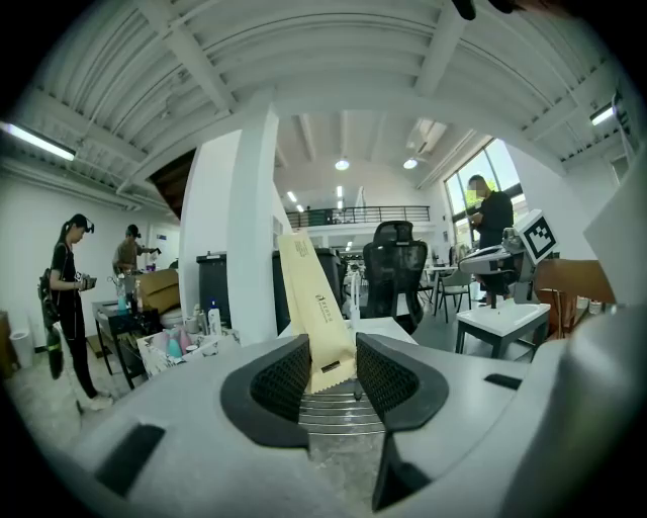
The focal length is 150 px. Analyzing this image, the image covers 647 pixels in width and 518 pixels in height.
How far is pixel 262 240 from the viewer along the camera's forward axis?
0.963 m

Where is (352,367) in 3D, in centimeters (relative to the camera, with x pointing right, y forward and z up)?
(1.7, 9.5, -7.7)

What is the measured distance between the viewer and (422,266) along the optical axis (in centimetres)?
107.4

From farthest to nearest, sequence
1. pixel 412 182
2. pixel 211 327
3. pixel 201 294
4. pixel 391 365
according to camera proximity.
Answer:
1. pixel 412 182
2. pixel 201 294
3. pixel 211 327
4. pixel 391 365

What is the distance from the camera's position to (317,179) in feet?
20.003

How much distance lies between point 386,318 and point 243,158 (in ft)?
5.030

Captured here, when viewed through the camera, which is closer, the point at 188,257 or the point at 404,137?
the point at 188,257

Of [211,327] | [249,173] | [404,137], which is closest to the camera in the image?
[211,327]

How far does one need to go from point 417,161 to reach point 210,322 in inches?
294.82

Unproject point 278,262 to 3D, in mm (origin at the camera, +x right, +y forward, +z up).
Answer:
(-392, 1177, -21)

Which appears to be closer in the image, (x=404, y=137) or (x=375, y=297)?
(x=375, y=297)

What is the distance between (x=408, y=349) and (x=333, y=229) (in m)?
6.564

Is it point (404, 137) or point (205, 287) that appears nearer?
point (205, 287)

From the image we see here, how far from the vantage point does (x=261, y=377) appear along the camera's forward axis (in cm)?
5.3

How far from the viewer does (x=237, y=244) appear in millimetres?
884

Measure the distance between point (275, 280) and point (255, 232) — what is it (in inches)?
17.34

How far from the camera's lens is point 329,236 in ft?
21.280

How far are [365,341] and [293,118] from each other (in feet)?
19.753

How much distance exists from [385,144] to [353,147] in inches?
48.96

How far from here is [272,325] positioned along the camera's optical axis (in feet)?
3.344

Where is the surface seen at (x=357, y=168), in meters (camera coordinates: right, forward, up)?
(1.283, 6.089, 4.025)

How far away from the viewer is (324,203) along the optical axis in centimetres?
637.3

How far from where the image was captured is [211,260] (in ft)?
3.770
